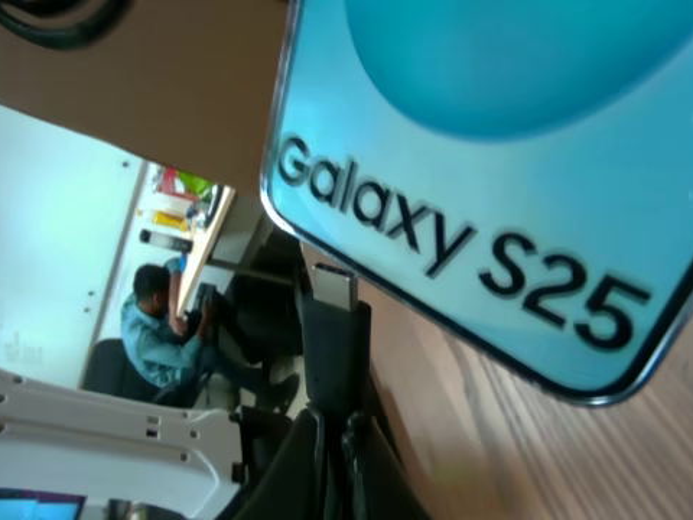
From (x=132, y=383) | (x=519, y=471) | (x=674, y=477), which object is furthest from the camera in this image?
(x=132, y=383)

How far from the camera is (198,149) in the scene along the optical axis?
741 mm

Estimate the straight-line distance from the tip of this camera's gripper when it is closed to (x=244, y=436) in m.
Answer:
0.295

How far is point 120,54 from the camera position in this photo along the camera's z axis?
0.646 metres

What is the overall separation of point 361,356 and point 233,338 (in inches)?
91.84

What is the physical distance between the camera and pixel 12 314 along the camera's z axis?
2457 mm

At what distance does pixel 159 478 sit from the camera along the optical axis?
30.3cm

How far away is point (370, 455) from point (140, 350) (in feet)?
7.482

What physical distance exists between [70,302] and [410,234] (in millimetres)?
2872

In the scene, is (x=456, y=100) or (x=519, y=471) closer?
(x=456, y=100)

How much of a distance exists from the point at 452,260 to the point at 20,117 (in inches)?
96.19

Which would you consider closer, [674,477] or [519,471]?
[674,477]

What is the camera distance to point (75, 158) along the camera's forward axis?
6.879 feet

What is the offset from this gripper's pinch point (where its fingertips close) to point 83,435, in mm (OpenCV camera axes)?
(-161, 74, 190)

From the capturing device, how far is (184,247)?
7.152 ft

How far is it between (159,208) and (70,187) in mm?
422

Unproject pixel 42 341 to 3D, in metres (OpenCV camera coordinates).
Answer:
(-1.713, 0.460, 2.589)

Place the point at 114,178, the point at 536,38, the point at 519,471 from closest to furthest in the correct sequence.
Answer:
the point at 536,38, the point at 519,471, the point at 114,178

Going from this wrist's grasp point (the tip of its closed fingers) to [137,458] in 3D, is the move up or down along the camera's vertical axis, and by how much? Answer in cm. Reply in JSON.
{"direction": "down", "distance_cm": 9.3}

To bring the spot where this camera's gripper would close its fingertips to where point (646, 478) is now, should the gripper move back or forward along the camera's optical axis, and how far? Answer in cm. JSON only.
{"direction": "forward", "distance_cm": 15.8}

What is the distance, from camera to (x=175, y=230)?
7.261 ft

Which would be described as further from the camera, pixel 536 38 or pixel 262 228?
pixel 262 228

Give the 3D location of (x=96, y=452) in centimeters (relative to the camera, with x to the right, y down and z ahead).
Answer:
(-15.4, 11.9, 28.3)

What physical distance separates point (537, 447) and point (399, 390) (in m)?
0.166

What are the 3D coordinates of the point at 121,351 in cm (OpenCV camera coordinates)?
(-120.9, 49.4, 249.0)

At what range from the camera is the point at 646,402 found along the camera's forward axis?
0.263 meters

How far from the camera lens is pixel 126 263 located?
237.2 centimetres
